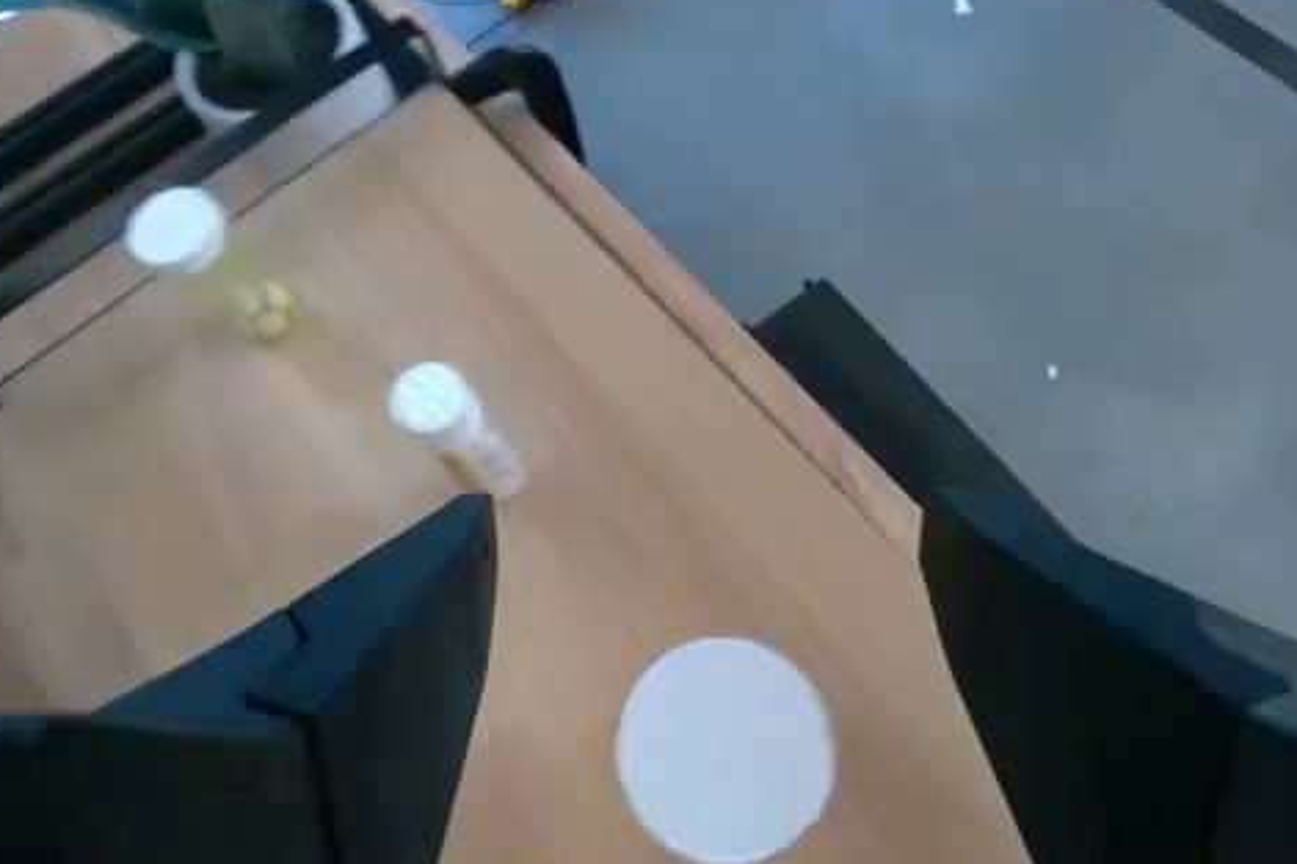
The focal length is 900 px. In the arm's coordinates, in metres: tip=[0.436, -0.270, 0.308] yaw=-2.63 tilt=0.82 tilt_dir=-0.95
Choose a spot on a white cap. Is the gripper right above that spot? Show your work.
White cap: at (175, 230)
Going straight down, the gripper lands at: (735, 651)
Error right in the picture: about -0.159 m
Error up in the picture: about 0.121 m
Picture right, in the arm's axes = (cos(yaw), sin(yaw)) = (cos(-2.63), sin(-2.63)) = (-0.872, -0.490)
Picture up, in the arm's axes = (-sin(yaw), cos(yaw)) = (0.490, -0.872)
Move = error right * picture right + error up * picture up = -0.159 * (-0.872, -0.490) + 0.121 * (0.490, -0.872) = (0.198, -0.028) m
Goal = tip + move = (0.436, -0.270) + (0.198, -0.028) = (0.634, -0.298) m
Length of the move = sqrt(0.198^2 + (-0.028)^2) = 0.200 m
Lined up (within 0.02 m)? 0.200 >= 0.02, so no
